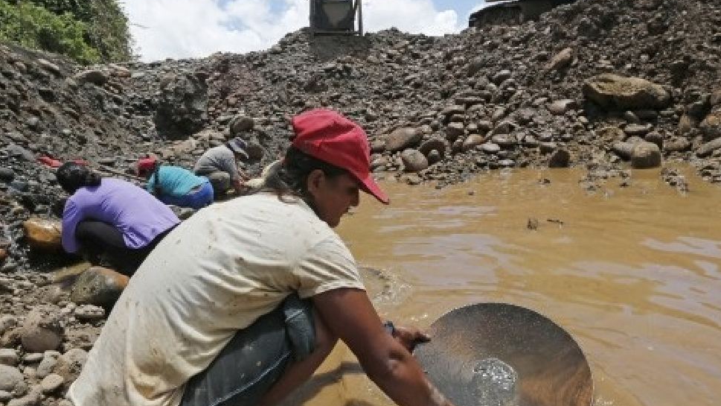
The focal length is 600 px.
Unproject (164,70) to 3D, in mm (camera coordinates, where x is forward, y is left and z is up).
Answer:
(12104, 3990, 2690)

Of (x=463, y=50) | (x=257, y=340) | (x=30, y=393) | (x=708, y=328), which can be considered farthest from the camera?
(x=463, y=50)

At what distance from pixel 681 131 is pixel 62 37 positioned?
11127 millimetres

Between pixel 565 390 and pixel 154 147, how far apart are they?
27.1ft

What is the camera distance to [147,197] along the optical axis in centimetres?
418

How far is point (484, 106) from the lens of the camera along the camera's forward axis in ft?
29.4

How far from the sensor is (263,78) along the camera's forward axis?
39.2 feet

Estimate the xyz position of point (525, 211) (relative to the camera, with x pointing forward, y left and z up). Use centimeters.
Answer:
(587, -160, -8)

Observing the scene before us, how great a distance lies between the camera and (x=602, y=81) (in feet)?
26.4

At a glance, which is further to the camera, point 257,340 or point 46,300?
point 46,300

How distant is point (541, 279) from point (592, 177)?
3215 mm

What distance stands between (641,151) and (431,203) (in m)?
2.45

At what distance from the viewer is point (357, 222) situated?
6171 millimetres

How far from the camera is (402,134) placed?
8797 mm

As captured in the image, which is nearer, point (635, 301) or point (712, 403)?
point (712, 403)

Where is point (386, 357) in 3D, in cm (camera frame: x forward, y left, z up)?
(164, -7, -42)

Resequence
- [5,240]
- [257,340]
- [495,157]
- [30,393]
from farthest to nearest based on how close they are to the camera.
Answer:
[495,157] > [5,240] > [30,393] > [257,340]

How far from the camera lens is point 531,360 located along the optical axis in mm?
2405

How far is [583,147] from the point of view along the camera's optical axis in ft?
24.7

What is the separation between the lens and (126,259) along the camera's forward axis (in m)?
4.02

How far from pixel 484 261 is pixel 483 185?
2899 mm

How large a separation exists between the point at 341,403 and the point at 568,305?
164cm
